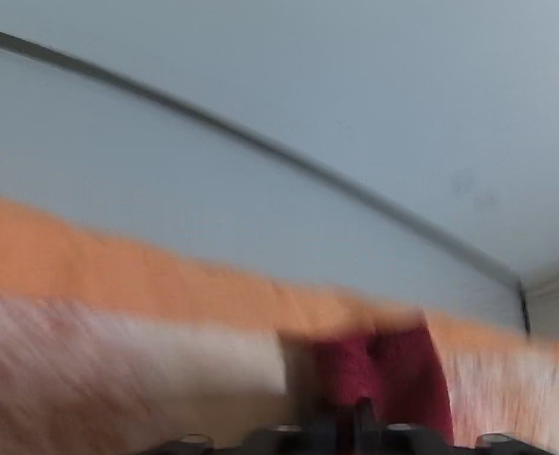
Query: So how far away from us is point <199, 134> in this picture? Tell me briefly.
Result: 110 centimetres.
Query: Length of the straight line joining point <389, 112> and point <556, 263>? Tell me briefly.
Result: Close to 149 centimetres.
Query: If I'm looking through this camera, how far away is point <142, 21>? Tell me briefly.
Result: I'd say 82 centimetres.
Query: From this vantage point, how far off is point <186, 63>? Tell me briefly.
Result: Somewhere near 93 centimetres.
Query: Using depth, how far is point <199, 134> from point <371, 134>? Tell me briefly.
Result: approx 45 centimetres
